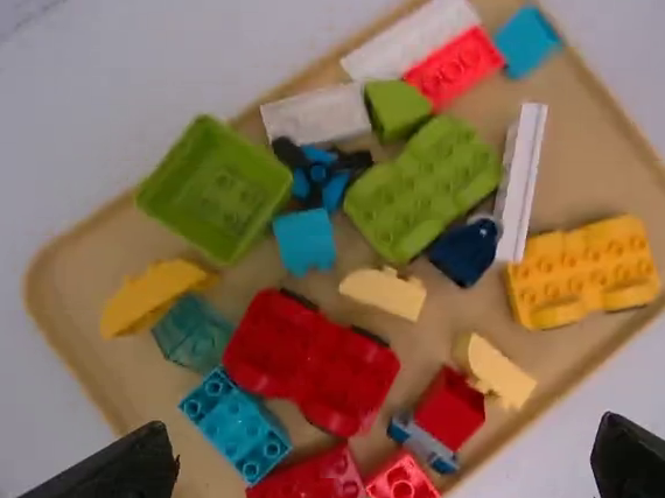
### To move the small yellow block near (x=144, y=299) to the centre of the picture, should it be slid left or right?
right

### For someone standing across from the camera and looking straight back at it, is the small yellow block near (x=144, y=299) to the left or right of the pale yellow curved block near (x=379, y=289)?
right

### If I push the glossy red block near (x=457, y=65) from its right side, will it move away from the centre or toward the centre of the photo?
toward the centre

